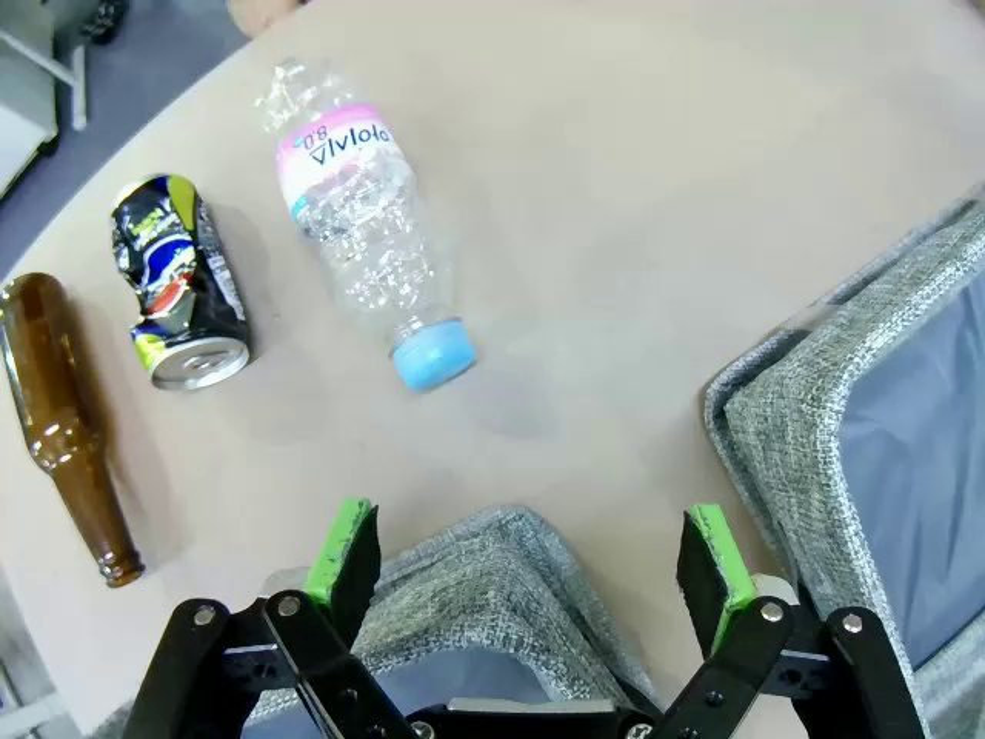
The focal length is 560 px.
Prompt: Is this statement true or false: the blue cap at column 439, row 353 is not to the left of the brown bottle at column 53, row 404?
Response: true

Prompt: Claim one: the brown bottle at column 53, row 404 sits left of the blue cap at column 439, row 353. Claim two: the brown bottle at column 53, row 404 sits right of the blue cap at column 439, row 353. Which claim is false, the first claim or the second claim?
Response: the second claim

